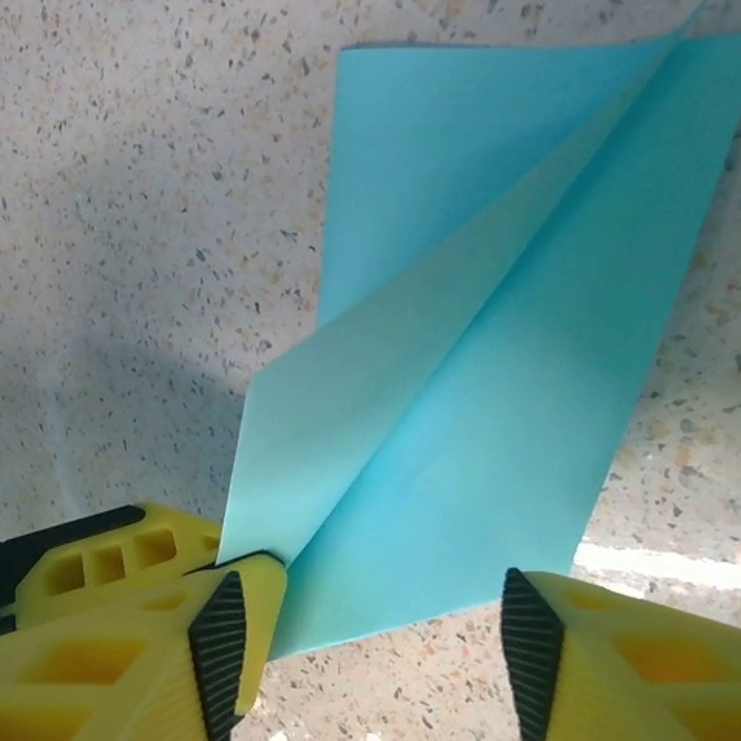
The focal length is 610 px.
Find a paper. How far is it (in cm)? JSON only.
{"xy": [519, 192], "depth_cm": 12.3}
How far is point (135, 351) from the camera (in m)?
0.231
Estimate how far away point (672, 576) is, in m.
0.128
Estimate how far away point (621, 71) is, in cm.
11.4
